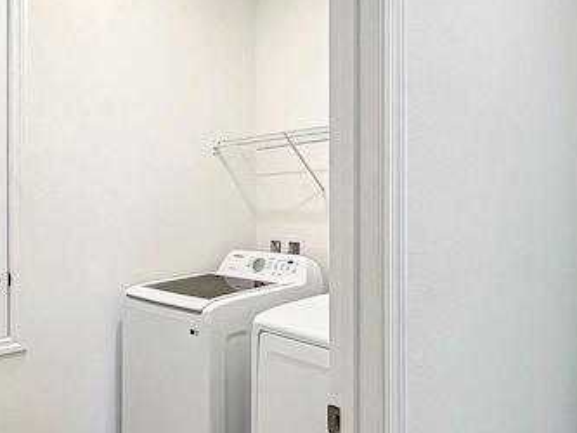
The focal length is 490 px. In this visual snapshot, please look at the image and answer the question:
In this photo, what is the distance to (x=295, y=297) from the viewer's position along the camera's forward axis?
2165mm

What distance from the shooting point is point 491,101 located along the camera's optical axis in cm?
118

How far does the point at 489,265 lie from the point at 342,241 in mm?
487

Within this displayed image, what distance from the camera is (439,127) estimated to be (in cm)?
99

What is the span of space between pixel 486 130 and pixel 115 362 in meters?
1.85

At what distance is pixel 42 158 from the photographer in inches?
77.7

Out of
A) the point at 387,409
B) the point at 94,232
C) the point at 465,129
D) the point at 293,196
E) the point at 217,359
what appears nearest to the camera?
the point at 387,409

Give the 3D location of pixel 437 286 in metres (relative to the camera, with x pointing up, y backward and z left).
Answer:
(-0.14, -0.98, -0.29)

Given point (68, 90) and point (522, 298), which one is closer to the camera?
point (522, 298)

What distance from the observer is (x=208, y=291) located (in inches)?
83.0

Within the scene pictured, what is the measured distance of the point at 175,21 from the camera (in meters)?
2.43

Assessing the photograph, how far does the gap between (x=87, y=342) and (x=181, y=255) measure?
60 cm

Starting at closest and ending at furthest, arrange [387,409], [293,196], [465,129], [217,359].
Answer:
[387,409] < [465,129] < [217,359] < [293,196]

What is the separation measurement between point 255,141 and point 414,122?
1639 millimetres

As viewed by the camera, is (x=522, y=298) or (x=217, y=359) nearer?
(x=522, y=298)

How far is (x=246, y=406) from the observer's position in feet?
6.17

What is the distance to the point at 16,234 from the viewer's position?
1900 millimetres

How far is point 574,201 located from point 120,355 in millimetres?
1954

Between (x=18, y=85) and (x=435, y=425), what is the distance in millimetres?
1869

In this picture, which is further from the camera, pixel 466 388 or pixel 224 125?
pixel 224 125

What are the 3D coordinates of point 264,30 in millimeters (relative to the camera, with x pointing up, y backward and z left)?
(1051, -2774, 142)

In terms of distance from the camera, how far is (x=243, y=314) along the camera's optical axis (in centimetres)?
189

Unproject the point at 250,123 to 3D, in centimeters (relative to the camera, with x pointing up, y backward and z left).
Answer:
(53, -281, 22)
